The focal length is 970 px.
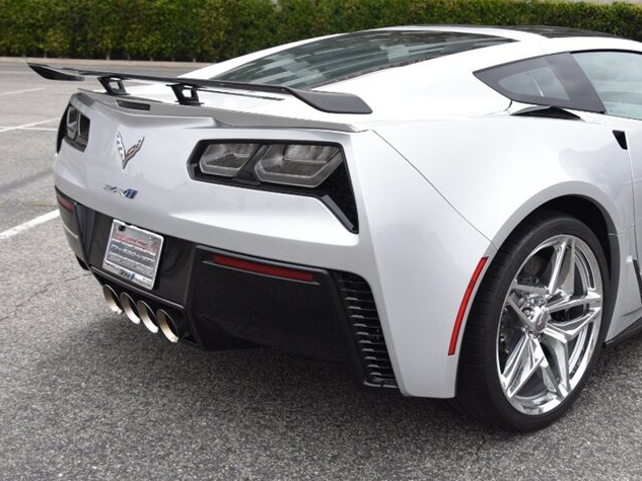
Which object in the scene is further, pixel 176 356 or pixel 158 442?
pixel 176 356

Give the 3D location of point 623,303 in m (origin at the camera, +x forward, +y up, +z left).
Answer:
(3.53, -0.23, -1.11)

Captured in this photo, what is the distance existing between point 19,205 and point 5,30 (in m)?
19.6

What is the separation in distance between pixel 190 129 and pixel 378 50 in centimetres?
112

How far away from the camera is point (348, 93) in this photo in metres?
2.97

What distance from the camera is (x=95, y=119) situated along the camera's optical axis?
3.43 m

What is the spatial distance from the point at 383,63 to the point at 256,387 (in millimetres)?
1279

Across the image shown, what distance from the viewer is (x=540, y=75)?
3.55m

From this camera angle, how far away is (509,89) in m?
3.37

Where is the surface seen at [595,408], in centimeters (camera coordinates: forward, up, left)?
(344, -60, -98)

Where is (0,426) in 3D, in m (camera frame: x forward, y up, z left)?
(3.31, -0.60, 1.03)

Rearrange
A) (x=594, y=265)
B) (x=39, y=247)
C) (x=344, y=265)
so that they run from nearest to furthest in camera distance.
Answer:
(x=344, y=265)
(x=594, y=265)
(x=39, y=247)

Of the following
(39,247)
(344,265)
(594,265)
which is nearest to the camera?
(344,265)

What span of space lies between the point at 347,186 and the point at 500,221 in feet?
1.60

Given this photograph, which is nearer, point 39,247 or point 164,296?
point 164,296

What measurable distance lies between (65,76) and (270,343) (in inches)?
51.3

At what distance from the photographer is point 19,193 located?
7.14 metres

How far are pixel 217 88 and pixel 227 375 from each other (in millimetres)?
1173

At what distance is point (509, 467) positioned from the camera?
300cm

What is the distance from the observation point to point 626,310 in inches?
140

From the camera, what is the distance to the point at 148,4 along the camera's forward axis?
24.1 metres

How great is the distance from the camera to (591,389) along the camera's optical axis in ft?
11.8
